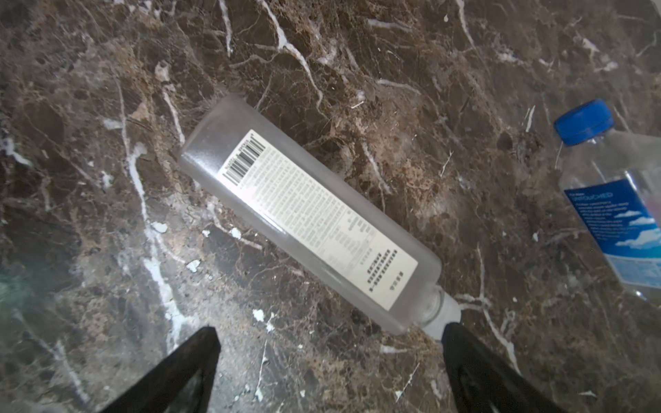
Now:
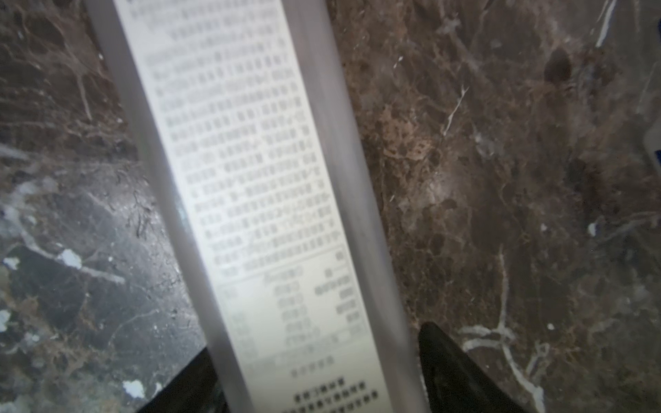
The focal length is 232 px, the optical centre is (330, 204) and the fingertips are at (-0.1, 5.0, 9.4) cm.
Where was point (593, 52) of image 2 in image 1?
[524, 134]
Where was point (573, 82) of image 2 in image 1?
[514, 150]
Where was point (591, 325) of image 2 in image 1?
[542, 301]
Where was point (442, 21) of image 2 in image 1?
[438, 117]
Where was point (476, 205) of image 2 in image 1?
[461, 217]
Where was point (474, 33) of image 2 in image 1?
[455, 123]
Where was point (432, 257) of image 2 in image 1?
[436, 247]
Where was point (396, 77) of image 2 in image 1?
[413, 145]
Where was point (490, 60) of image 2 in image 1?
[465, 137]
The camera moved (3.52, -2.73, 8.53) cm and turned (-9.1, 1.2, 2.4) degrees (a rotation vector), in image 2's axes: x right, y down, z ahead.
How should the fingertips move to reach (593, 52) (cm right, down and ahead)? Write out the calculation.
Match in image 1: (524, 134)
Lens distortion: small
Corrected for the turn = (524, 134) rotated by (9.1, -1.2, -2.4) degrees = (524, 84)
Shift in x = 524 − 593 = -69 px
Pixels from centre = 524 − 330 = 194 px
Depth = (focal length × move right − pixels from centre × move ahead) ÷ shift = (232 × 3.52 − 194 × 8.53) ÷ (-69) = (816.64 − 1654.82) ÷ (-69) = -838.18 ÷ (-69) = 12.1 cm
Right of the camera ≈ 13.8 cm
Down from the camera ≈ -7.5 cm
From the fingertips = (right, down, depth) − fingertips = (13.8, -7.5, 12.1) − (-0.1, 5.0, 9.4) = (13.9, -12.5, 2.7) cm
Between the fingers? no
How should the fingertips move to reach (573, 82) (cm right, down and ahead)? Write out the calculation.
Match in image 1: (514, 150)
Lens distortion: small
Corrected for the turn = (514, 150) rotated by (9.1, -1.2, -2.4) degrees = (513, 103)
Shift in x = 513 − 573 = -60 px
Pixels from centre = 513 − 330 = 183 px
Depth = (focal length × move right − pixels from centre × move ahead) ÷ shift = (232 × 3.52 − 183 × 8.53) ÷ (-60) = (816.64 − 1560.99) ÷ (-60) = -744.35 ÷ (-60) = 12.4 cm
Right of the camera ≈ 13.1 cm
Down from the camera ≈ -6.2 cm
From the fingertips = (right, down, depth) − fingertips = (13.1, -6.2, 12.4) − (-0.1, 5.0, 9.4) = (13.2, -11.2, 3.0) cm
Between the fingers? no
